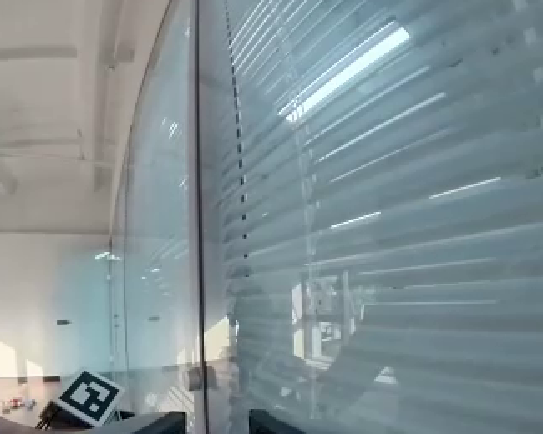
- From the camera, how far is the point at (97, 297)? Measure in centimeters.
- Roughly 332.4 cm.
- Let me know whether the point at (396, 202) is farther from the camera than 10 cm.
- yes
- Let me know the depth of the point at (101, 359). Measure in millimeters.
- Depth: 2966 mm.
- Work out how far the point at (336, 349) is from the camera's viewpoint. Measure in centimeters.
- 15.9 cm.
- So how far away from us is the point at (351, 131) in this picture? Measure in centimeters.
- I'd estimate 18.5 cm.
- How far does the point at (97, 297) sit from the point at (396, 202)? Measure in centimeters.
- Close to 445.1 cm.
